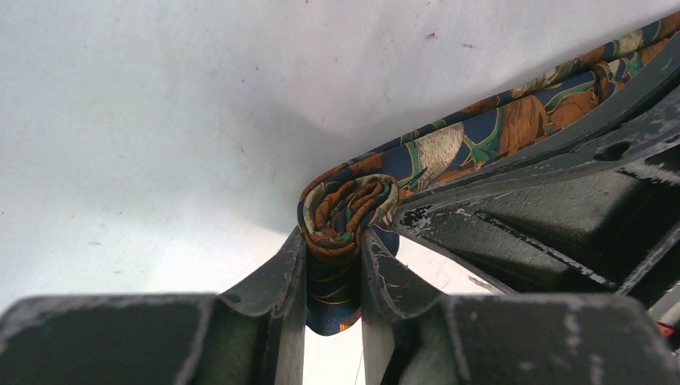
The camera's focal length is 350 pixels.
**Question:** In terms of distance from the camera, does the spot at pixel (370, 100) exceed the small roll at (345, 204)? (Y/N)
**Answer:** Y

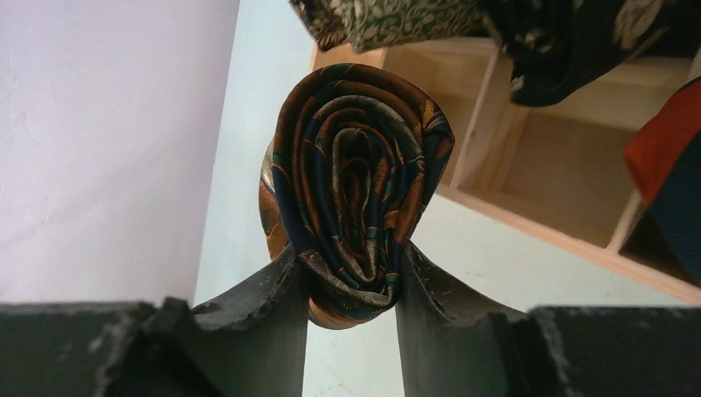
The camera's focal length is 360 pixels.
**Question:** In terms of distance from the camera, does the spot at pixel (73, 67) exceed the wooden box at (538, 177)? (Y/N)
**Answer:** Y

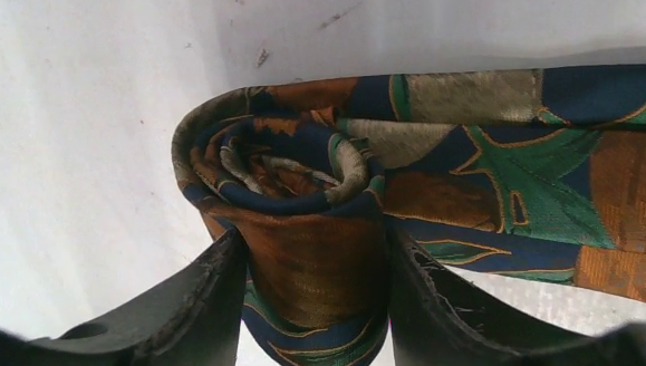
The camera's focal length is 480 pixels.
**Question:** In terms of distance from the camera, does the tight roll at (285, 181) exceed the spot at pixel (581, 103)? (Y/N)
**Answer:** Y

